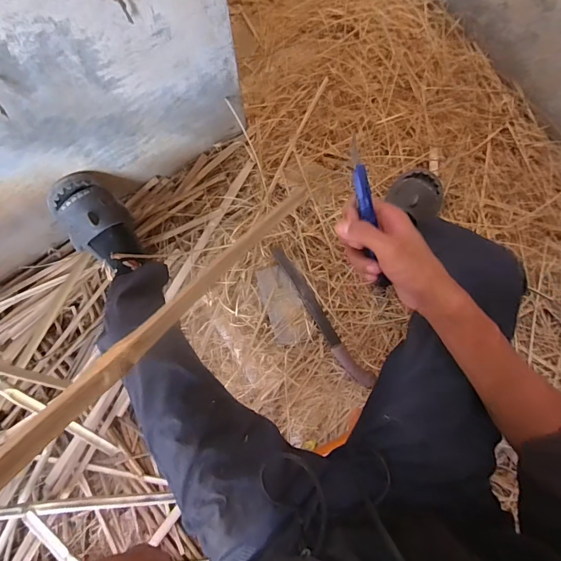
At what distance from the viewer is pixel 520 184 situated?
100.7 cm

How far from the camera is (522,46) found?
969mm

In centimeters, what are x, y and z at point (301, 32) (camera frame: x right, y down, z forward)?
(6.4, -75.4, 117.0)

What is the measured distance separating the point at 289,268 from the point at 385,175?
1.125 feet

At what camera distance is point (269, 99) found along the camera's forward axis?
1.11m

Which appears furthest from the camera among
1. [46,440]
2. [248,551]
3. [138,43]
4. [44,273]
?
[44,273]

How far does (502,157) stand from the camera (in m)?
1.02

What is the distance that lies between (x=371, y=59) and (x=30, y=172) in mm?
911

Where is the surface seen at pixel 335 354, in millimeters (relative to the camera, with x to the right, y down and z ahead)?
(132, 178, 926)

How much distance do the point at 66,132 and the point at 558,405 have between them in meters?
0.88

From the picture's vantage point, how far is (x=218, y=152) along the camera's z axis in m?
1.03

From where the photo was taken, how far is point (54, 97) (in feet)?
2.19

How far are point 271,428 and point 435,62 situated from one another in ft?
3.43

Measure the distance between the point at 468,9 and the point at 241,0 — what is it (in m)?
0.67

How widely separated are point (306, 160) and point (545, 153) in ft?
2.06

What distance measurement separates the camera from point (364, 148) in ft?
3.26

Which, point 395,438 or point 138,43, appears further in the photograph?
point 138,43

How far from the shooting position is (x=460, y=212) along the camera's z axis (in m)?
0.96

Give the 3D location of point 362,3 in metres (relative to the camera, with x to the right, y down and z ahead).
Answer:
(0.238, -0.802, 1.113)

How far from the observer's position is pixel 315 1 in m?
1.17

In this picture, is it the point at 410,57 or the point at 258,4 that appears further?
the point at 258,4

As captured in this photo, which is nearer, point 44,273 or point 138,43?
point 138,43

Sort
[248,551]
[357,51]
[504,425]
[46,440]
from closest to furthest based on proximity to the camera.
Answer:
1. [46,440]
2. [504,425]
3. [248,551]
4. [357,51]
